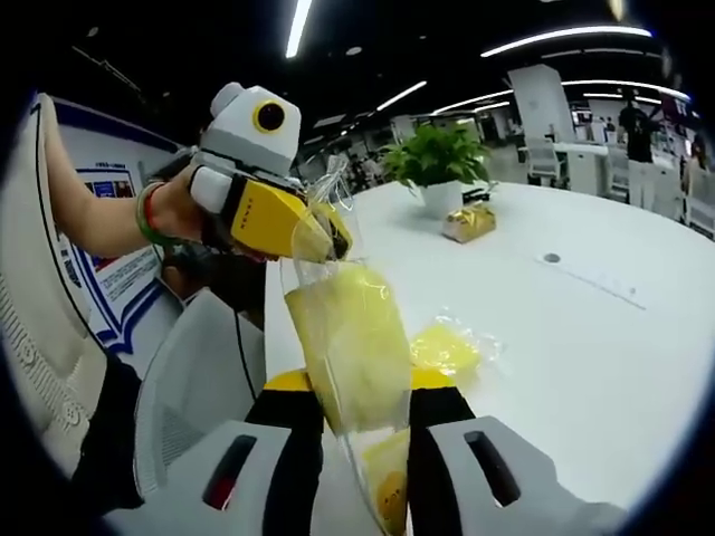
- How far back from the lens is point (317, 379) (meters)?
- Roughly 0.080 m
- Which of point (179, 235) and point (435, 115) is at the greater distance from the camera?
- Point (435, 115)
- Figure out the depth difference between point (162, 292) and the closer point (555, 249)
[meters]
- Roughly 1.152 m
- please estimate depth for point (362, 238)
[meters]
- Roughly 0.863 m
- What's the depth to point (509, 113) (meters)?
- Roughly 3.890 m
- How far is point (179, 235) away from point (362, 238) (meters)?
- Roughly 0.716 m
